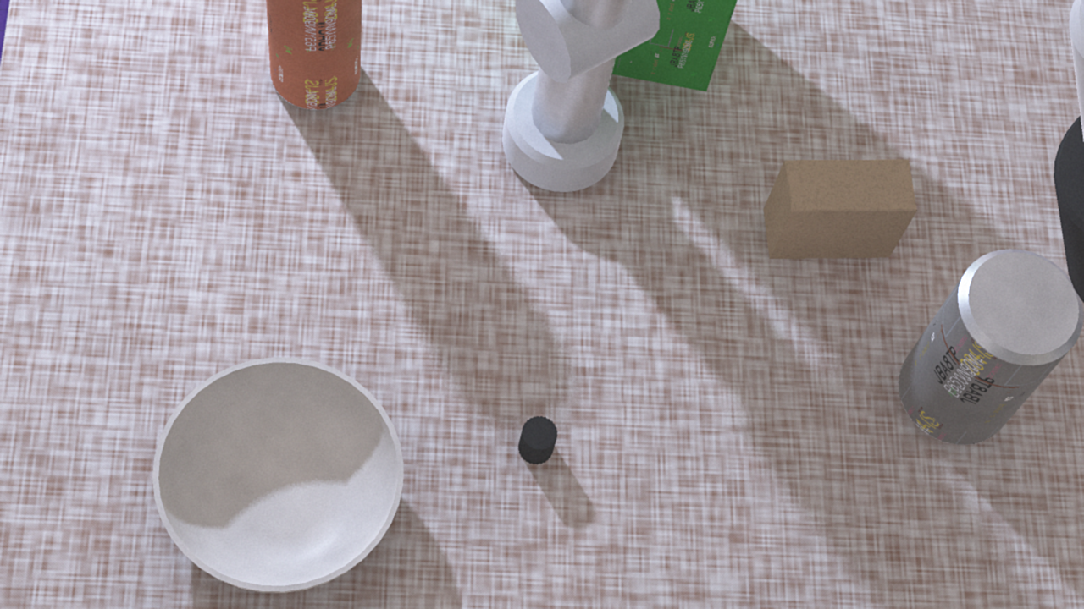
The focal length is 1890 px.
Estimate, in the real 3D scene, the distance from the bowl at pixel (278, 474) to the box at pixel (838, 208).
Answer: The distance is about 34.1 cm.
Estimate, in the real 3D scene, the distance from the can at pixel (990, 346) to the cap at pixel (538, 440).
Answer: The distance is about 24.2 cm.
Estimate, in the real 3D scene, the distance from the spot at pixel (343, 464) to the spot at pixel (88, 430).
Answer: The distance is about 13.8 cm.
